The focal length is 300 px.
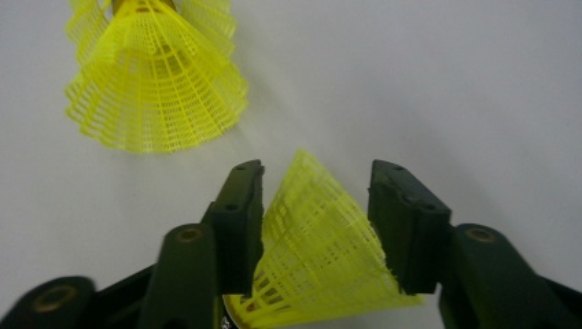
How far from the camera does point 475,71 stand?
0.15 meters

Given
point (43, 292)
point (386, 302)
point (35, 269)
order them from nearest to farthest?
point (43, 292)
point (386, 302)
point (35, 269)

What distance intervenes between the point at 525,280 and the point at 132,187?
14.8cm

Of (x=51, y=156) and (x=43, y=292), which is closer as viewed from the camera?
(x=43, y=292)

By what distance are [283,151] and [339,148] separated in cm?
2.7

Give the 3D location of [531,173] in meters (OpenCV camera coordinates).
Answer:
(0.113, 0.004, 0.139)

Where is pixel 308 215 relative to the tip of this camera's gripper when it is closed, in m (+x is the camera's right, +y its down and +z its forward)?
(-0.002, 0.013, 0.003)

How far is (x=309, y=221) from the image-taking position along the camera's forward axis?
0.11 metres

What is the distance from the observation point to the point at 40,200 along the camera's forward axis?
0.14m

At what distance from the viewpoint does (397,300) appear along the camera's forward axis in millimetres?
112

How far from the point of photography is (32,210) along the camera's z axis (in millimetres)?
142

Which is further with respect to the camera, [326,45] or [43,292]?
[326,45]

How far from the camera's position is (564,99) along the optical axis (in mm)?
145

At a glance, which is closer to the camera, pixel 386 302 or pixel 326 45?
pixel 386 302

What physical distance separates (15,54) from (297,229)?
17.8 cm

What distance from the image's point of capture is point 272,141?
0.14 m

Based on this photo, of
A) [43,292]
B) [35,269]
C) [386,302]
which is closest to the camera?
[43,292]

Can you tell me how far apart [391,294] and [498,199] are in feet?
0.24

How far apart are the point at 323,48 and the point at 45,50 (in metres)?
0.15

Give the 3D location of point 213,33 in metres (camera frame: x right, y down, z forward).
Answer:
(-0.039, -0.067, 0.151)

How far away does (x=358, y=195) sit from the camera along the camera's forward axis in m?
0.14

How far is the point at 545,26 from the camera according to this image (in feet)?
0.50

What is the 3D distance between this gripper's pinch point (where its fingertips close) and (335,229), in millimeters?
20

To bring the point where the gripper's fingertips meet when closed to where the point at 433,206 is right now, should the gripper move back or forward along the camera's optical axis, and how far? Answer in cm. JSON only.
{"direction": "back", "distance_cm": 4.1}

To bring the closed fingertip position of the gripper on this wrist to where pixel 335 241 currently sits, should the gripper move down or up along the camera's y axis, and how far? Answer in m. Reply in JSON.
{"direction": "down", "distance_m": 0.022}

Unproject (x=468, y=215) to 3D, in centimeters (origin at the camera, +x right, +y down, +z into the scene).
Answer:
(8.1, 2.4, 13.6)
